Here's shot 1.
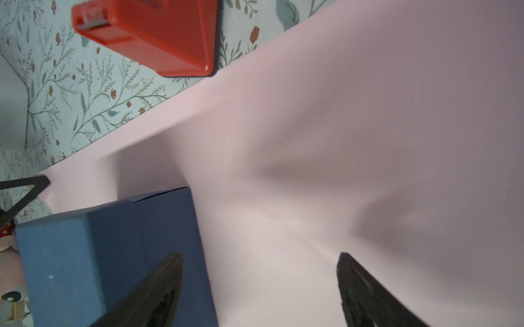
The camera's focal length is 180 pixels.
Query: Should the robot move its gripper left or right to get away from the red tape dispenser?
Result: right
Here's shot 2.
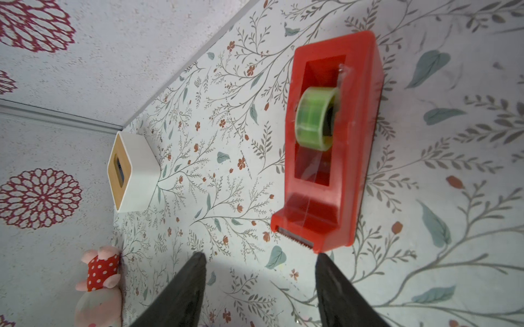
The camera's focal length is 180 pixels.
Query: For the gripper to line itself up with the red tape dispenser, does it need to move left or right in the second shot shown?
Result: right
